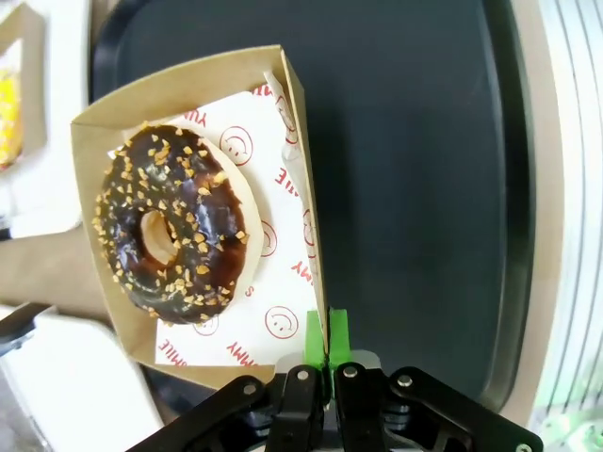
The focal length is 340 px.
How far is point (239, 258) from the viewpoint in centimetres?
13.3

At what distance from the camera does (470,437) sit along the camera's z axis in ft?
0.228

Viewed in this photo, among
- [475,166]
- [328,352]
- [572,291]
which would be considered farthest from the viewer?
[572,291]

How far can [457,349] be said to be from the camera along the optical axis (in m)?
0.192

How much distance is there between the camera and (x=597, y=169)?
0.259 meters

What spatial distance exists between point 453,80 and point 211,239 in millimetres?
146

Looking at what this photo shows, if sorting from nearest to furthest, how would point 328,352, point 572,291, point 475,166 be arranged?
1. point 328,352
2. point 475,166
3. point 572,291

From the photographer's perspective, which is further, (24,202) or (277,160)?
(24,202)

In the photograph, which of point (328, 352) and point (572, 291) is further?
point (572, 291)

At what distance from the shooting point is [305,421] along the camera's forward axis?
7.9 cm

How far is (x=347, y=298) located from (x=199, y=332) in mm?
87

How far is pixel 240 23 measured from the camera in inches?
6.65

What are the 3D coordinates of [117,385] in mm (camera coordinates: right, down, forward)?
(-175, 130, 259)

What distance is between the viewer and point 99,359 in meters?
0.253

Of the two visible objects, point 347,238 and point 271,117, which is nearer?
point 271,117

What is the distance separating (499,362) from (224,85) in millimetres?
222

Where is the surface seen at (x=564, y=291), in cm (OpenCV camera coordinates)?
(28.0, 5.2, 29.6)

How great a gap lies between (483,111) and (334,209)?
9.9 cm

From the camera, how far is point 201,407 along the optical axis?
87mm

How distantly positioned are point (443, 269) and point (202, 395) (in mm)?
201

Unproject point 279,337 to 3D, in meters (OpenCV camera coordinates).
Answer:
(-0.014, 0.046, 0.162)

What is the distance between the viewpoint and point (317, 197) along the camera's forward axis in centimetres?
18.6

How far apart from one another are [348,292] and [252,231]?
0.085 metres
